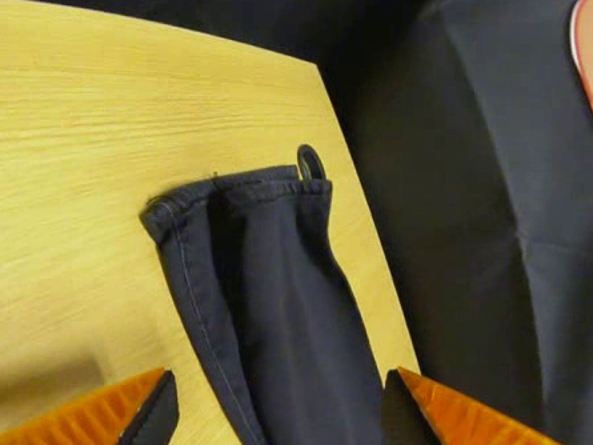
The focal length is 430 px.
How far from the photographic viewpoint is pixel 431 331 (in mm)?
595

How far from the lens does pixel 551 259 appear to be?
0.495m

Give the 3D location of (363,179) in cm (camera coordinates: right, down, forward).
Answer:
(9.3, -6.8, 58.6)

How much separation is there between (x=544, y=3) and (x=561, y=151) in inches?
8.86

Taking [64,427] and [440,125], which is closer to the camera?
[64,427]

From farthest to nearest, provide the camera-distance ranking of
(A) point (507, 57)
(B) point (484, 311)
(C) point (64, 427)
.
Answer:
(B) point (484, 311) → (A) point (507, 57) → (C) point (64, 427)

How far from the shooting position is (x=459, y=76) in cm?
49.0

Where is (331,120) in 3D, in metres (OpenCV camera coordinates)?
(0.047, -0.157, 0.563)

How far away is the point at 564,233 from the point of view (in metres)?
0.480

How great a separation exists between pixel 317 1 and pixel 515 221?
45.0cm

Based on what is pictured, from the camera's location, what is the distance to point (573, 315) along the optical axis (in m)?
0.494

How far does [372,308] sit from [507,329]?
213 millimetres

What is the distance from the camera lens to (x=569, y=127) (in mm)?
448

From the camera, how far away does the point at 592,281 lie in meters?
0.475

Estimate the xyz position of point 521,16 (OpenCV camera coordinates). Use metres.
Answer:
(0.292, -0.299, 0.435)

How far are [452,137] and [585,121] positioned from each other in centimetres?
18.4

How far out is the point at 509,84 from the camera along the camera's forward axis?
466 millimetres

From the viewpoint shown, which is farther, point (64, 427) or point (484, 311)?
point (484, 311)

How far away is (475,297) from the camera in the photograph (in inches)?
21.73

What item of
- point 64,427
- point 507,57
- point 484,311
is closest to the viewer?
point 64,427

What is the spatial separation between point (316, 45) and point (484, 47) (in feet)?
0.807

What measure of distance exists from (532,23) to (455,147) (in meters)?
0.221
